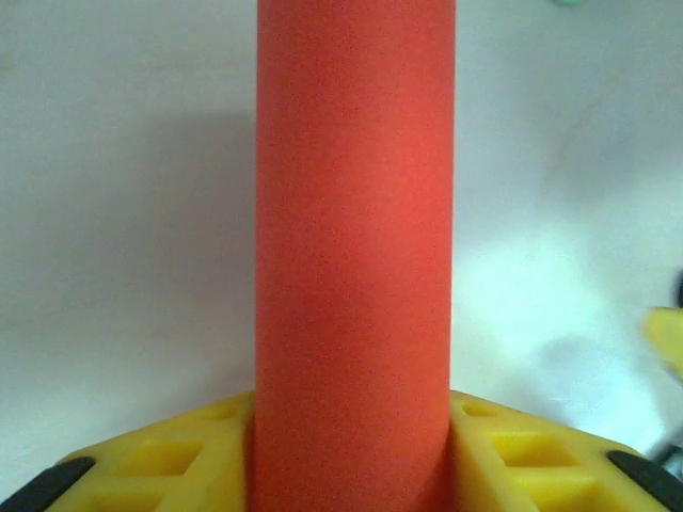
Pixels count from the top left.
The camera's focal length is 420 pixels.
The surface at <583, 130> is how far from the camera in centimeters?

28.6 centimeters.

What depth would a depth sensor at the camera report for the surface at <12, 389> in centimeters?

13.3 centimeters.

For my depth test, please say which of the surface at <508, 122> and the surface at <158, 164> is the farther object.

The surface at <508, 122>.

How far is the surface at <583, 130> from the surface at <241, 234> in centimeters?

24.9 centimeters.

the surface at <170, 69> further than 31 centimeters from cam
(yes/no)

No.

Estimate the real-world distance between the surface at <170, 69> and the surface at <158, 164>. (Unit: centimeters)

3.4 centimeters.

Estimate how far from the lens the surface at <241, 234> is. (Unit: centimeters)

16.8 centimeters.

